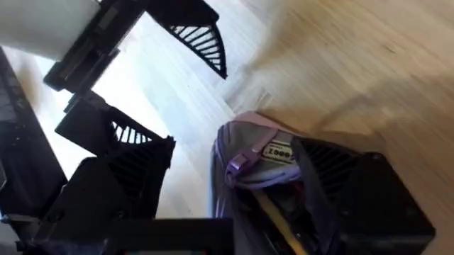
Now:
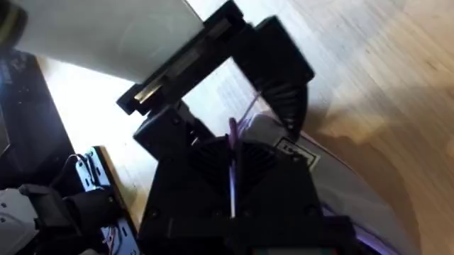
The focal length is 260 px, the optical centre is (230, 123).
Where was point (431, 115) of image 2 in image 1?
[396, 99]
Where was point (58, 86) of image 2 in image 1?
[47, 119]
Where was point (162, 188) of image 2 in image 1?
on the gripper
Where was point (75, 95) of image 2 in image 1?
hidden
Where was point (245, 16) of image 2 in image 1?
hidden
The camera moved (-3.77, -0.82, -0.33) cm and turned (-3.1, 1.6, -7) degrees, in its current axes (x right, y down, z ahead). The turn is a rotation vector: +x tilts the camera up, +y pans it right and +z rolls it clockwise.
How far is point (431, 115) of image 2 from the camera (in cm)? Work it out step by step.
In image 1: (396, 99)
Lens distortion: small
With the camera's turn undone = (396, 99) rotated by (3.1, -1.6, 7) degrees = (389, 105)
Parallax in x = 389 - 431 = -42 px
Pixels from centre = 389 - 230 = 159 px
Depth = (focal length · move right - pixels from centre · move ahead) / parallax = (260 · (-3.77) - 159 · (-0.33)) / (-42) = (-980.2 - (-52.47)) / (-42) = -927.73 / (-42) = 22.1 cm
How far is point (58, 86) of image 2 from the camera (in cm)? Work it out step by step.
In image 1: (47, 119)
Lens distortion: small
With the camera's turn undone = (47, 119) rotated by (3.1, -1.6, 7) degrees = (38, 81)
Parallax in x = 38 - 58 = -20 px
Pixels from centre = 38 - 230 = -192 px
Depth = (focal length · move right - pixels from centre · move ahead) / parallax = (260 · (-3.77) - (-192) · (-0.33)) / (-20) = (-980.2 - 63.36) / (-20) = -1043.56 / (-20) = 52.2 cm
